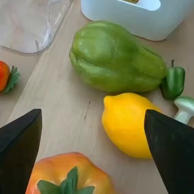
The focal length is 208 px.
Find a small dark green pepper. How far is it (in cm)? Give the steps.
Pixel: (173, 82)
Opposite edges: (166, 98), (181, 67)
Size in pixels = √((181 − 166)² + (98 − 67)²) = 34 px
True size ≈ 3.7 cm
Distance from the camera = focal length × true size / size in pixels = 208 × 3.7 / 34 = 22.6 cm
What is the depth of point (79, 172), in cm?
14.6
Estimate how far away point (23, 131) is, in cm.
7.9
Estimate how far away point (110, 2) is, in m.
0.232
